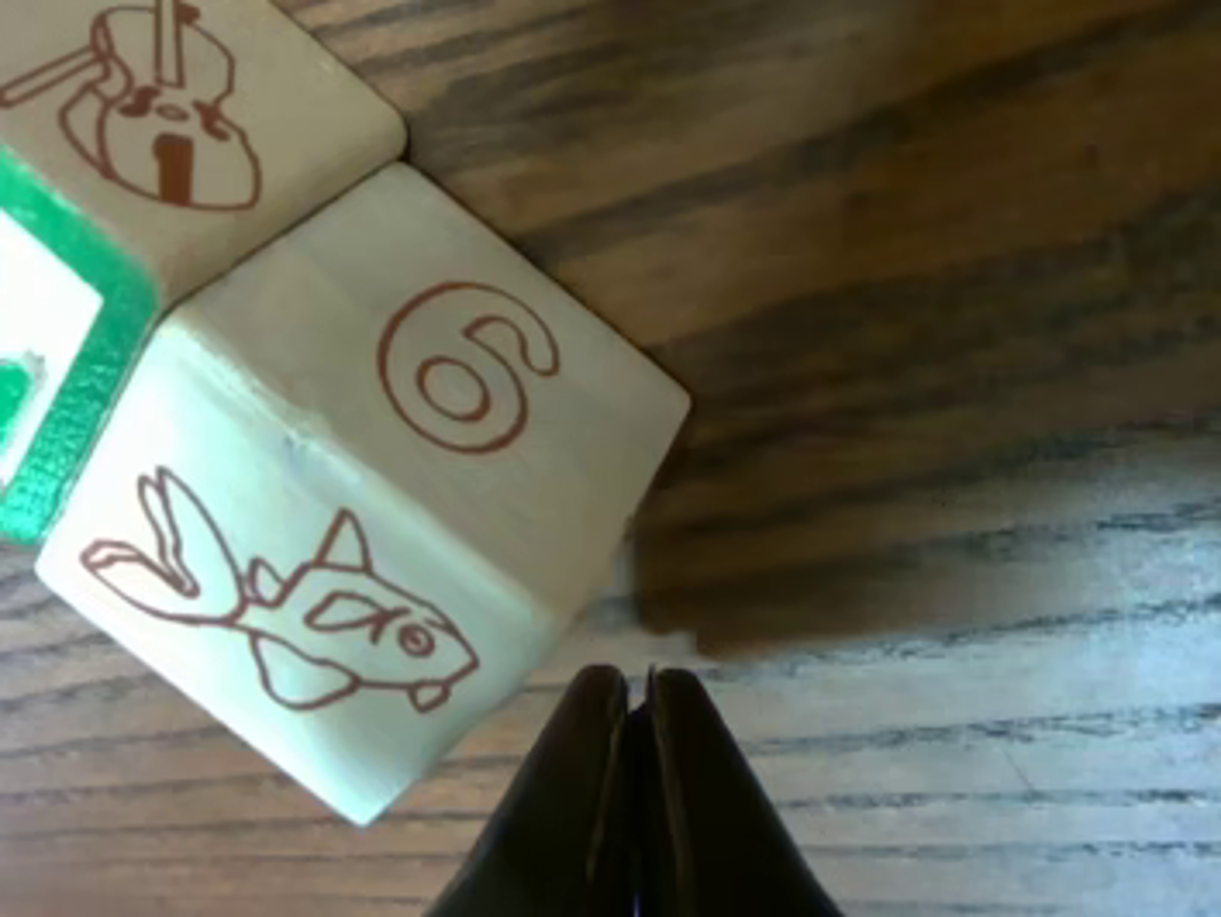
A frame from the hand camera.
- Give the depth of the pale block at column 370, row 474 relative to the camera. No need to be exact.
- around 6 cm
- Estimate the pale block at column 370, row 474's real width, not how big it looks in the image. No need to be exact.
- around 3 cm
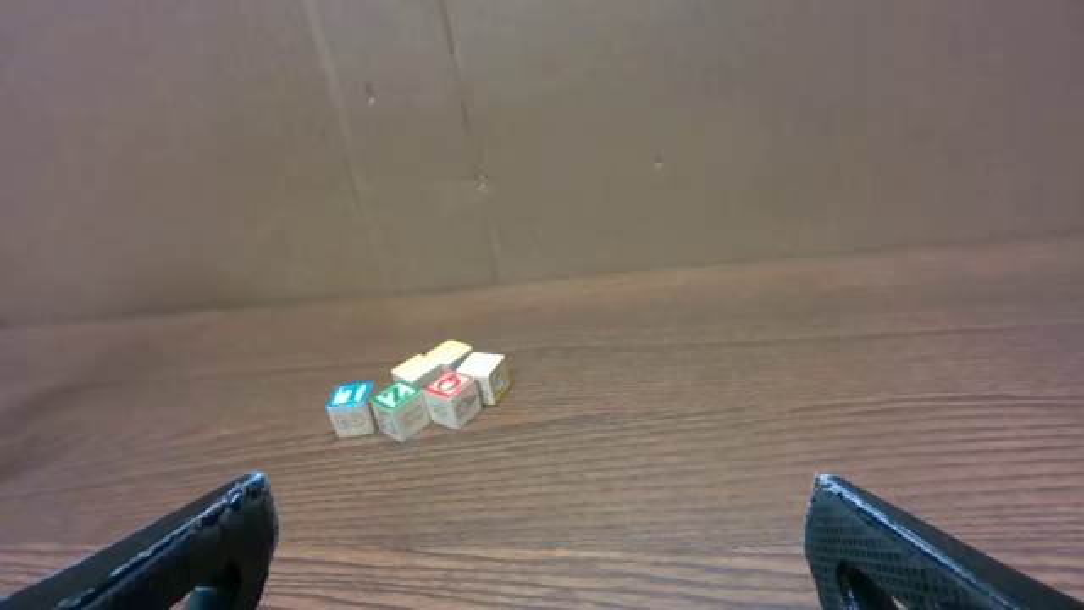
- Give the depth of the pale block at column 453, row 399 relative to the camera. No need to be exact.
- around 41 cm
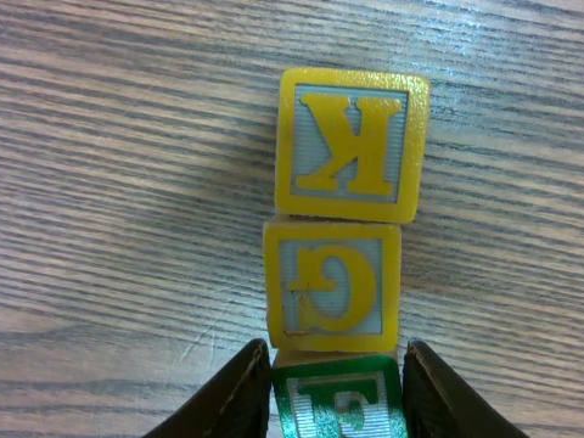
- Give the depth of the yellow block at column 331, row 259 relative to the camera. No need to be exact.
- around 8 cm
